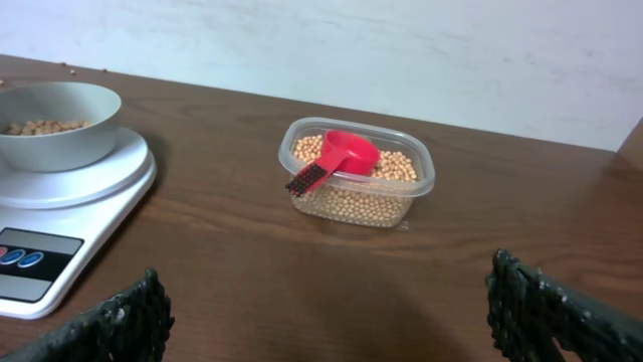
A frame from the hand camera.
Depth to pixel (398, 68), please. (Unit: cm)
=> 56.5 cm
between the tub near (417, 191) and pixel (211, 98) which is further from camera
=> pixel (211, 98)
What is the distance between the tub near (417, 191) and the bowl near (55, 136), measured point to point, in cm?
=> 32.0 cm
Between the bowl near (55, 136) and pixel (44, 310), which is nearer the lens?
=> pixel (44, 310)
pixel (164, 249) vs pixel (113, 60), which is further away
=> pixel (113, 60)
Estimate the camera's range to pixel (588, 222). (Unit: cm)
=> 42.3 cm
